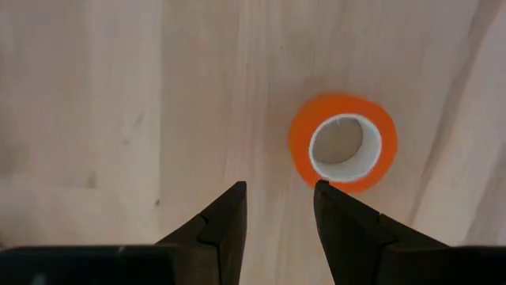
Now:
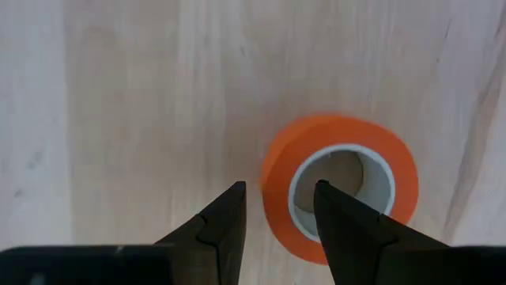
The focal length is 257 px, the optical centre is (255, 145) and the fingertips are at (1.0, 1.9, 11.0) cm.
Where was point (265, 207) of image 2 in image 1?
[292, 157]
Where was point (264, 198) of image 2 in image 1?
[291, 152]
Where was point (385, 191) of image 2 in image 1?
[375, 147]
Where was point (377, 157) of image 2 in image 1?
[370, 123]
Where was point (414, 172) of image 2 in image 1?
[395, 134]
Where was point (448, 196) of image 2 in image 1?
[427, 151]
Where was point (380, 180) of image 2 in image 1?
[373, 139]
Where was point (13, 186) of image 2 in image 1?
[122, 137]
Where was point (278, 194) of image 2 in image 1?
[301, 150]
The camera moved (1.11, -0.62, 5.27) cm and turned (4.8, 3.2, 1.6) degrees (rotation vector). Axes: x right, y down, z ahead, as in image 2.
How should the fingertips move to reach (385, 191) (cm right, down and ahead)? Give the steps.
In image 1: (375, 147)
Lens distortion: small
With the camera's turn undone = (375, 147) rotated by (-4.8, -3.2, -1.6) degrees = (359, 165)
Disparity in x = 359 − 385 = -26 px
Pixels from centre = 359 − 255 = 104 px
Depth = (focal length × move right − pixels from centre × move ahead) ÷ disparity = (257 × 1.11 − 104 × 5.27) ÷ (-26) = (285.27 − 548.08) ÷ (-26) = -262.81 ÷ (-26) = 10.1 cm
Right of the camera = (x − centre x) × depth ÷ focal length = (385 − 255) × 10.1 ÷ 257 = 5.1 cm
Down from the camera = (y − centre y) × depth ÷ focal length = (191 − 145) × 10.1 ÷ 257 = 1.8 cm
Offset = (right, down, depth) − fingertips = (5.1, 1.8, 10.1) − (1.0, 1.9, 11.0) = (4.1, -0.1, -0.9) cm
Between the fingers? maybe
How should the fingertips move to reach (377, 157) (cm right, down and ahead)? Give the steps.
In image 1: (370, 123)
Lens distortion: small
With the camera's turn undone = (370, 123) rotated by (-4.8, -3.2, -1.6) degrees = (352, 142)
Disparity in x = 352 − 377 = -25 px
Pixels from centre = 352 − 255 = 97 px
Depth = (focal length × move right − pixels from centre × move ahead) ÷ disparity = (257 × 1.11 − 97 × 5.27) ÷ (-25) = (285.27 − 511.19) ÷ (-25) = -225.92 ÷ (-25) = 9.0 cm
Right of the camera = (x − centre x) × depth ÷ focal length = (377 − 255) × 9.0 ÷ 257 = 4.3 cm
Down from the camera = (y − centre y) × depth ÷ focal length = (157 − 145) × 9.0 ÷ 257 = 0.4 cm
Offset = (right, down, depth) − fingertips = (4.3, 0.4, 9.0) − (1.0, 1.9, 11.0) = (3.3, -1.5, -2.0) cm
Between the fingers? no
